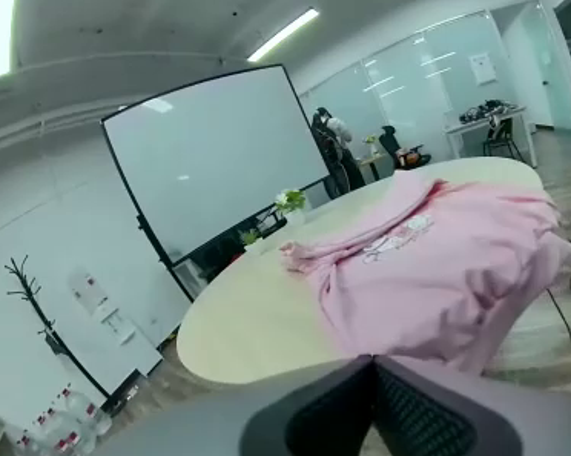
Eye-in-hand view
1. How far from the camera would you say pixel (x=461, y=146) is? (in feet) Just the number.
9
2. How far from the camera would you say pixel (x=471, y=128) is? (in feet) Just the number.
6
3. How far from the camera would you say pixel (x=487, y=66) is? (in feet) Just the number.
7
4. How far from the camera would you say pixel (x=195, y=287) is? (in feet) Just the number.
10
5. How far from the camera would you say pixel (x=252, y=255) is? (in feet) Just the number.
3
6. How far from the camera would you say pixel (x=438, y=83) is? (in feet) Just the number.
9
7. What distance separates pixel (x=195, y=287) from pixel (x=461, y=146)? (in feet) Just the number.
15
